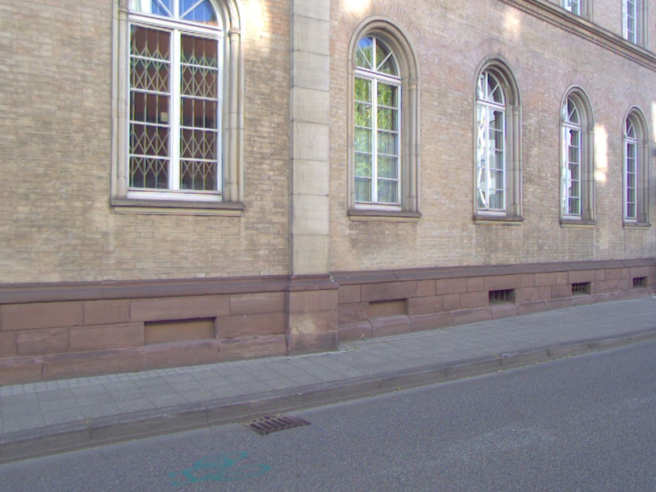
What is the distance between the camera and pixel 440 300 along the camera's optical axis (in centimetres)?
921

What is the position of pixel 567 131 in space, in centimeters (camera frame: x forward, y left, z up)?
(1298, -551, 255)

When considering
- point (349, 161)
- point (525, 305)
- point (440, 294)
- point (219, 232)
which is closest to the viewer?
point (219, 232)

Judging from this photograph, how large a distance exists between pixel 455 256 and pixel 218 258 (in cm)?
467

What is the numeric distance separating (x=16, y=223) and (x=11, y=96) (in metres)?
1.22

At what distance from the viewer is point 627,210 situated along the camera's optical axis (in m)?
14.8

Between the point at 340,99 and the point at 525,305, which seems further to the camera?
the point at 525,305

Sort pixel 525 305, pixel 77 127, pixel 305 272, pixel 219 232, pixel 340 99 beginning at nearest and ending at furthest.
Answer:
pixel 77 127
pixel 219 232
pixel 305 272
pixel 340 99
pixel 525 305

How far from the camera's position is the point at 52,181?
548 centimetres

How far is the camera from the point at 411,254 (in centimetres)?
885

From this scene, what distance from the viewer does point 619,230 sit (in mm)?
13813

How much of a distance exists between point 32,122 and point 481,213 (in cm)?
738

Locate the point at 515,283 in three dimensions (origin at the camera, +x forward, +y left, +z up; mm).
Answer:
(10673, -3536, -684)

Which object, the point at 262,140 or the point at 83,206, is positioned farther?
the point at 262,140

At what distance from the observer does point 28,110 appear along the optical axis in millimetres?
5345

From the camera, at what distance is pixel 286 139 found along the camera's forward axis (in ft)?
22.6

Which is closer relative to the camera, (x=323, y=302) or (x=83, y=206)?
(x=83, y=206)

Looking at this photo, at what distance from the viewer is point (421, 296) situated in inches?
348

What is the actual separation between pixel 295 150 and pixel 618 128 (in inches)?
403

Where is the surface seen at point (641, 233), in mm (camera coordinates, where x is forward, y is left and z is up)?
(14650, -8030, 321)

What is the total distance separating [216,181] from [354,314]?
2.74 meters

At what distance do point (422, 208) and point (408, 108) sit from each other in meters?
1.54

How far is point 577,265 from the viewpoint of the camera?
12.2 m
